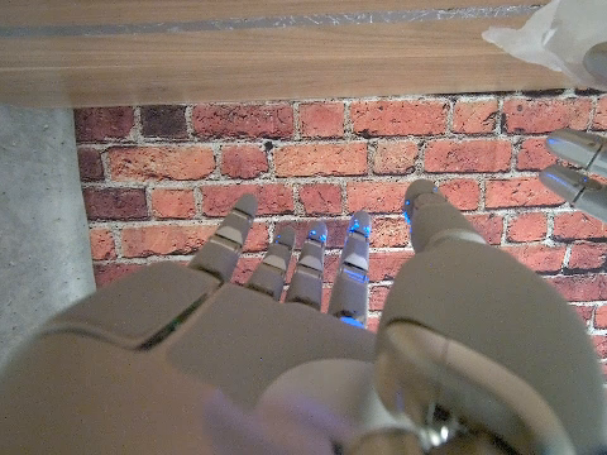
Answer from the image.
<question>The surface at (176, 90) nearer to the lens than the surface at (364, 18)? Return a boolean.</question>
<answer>false</answer>
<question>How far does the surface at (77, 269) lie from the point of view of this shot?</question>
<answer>Depth: 610 millimeters.</answer>
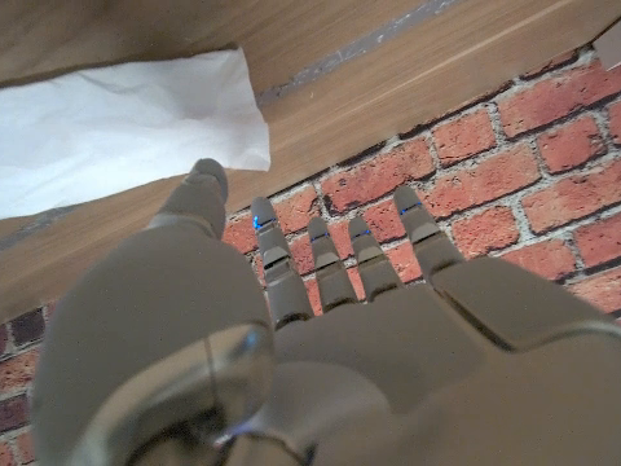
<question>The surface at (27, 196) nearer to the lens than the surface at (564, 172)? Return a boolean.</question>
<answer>true</answer>
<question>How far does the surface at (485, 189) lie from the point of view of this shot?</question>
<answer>Depth: 450 millimeters.</answer>
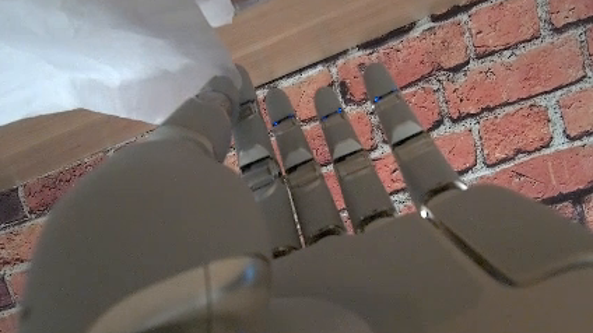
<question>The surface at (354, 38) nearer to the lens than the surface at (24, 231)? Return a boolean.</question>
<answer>true</answer>
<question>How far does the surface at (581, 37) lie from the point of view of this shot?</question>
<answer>Depth: 422 millimeters.</answer>
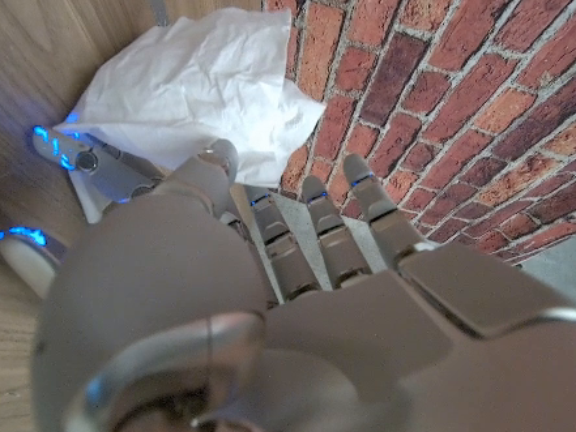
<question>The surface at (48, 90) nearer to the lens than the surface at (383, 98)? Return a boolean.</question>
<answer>true</answer>
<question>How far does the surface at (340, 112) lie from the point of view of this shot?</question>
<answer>Depth: 628 millimeters.</answer>
